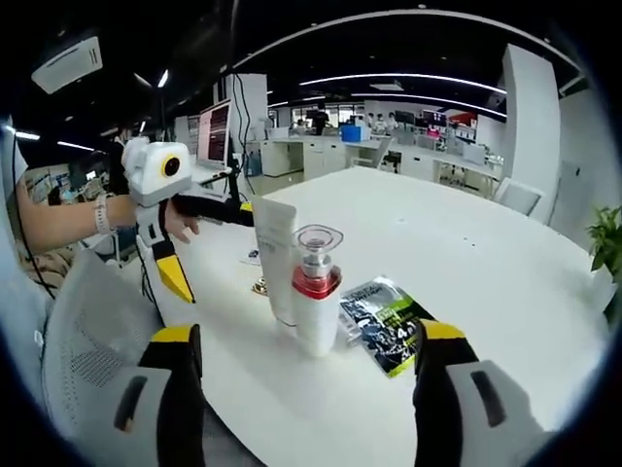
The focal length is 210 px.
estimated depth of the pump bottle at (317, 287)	16.6 centimetres
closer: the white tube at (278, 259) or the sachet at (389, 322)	The white tube
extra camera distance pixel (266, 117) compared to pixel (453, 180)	57.2 centimetres
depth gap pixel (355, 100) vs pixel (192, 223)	456.6 centimetres
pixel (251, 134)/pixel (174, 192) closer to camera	Pixel (174, 192)
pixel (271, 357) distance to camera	22.5 centimetres
